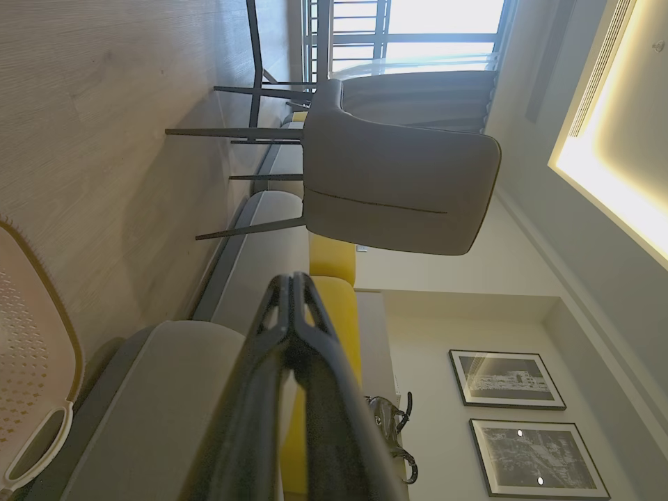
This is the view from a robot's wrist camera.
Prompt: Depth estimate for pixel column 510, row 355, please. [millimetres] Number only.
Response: 2654

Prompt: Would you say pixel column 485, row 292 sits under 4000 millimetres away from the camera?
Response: Yep.

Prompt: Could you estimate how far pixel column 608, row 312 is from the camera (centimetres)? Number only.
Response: 251.9

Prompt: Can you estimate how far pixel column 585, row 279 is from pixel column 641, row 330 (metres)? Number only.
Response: 0.596

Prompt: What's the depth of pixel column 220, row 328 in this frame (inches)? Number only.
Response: 29.6

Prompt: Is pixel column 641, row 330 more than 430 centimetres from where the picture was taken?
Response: Nope.

